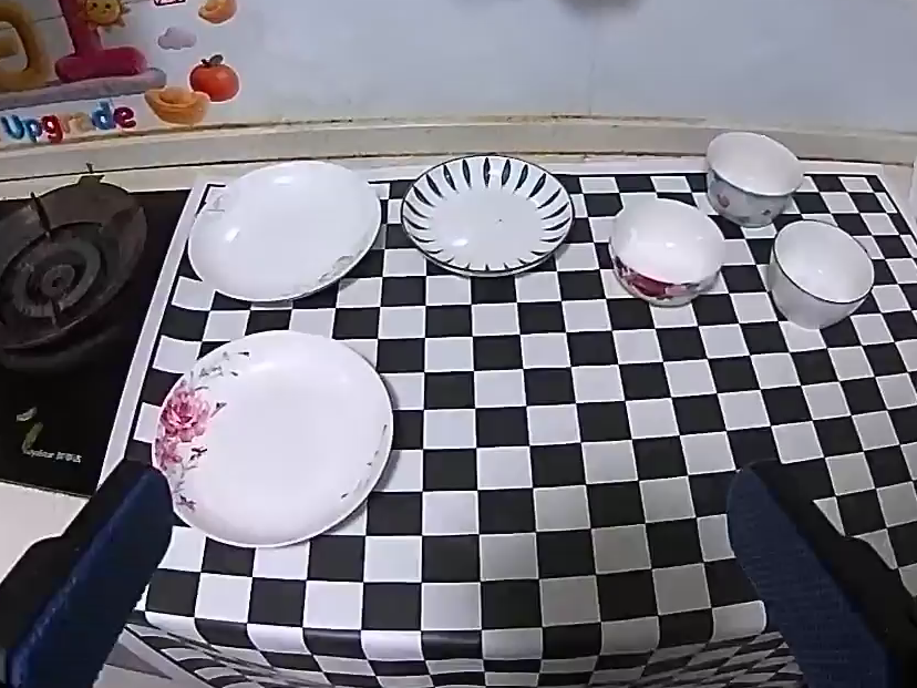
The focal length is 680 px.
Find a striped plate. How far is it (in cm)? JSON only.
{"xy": [482, 211], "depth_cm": 71.9}
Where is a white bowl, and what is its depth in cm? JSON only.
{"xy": [666, 246], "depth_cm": 64.2}
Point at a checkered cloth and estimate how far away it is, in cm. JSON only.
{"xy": [537, 556], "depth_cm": 46.4}
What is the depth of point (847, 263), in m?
0.580
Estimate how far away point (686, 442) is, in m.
0.519
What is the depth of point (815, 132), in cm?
74.0
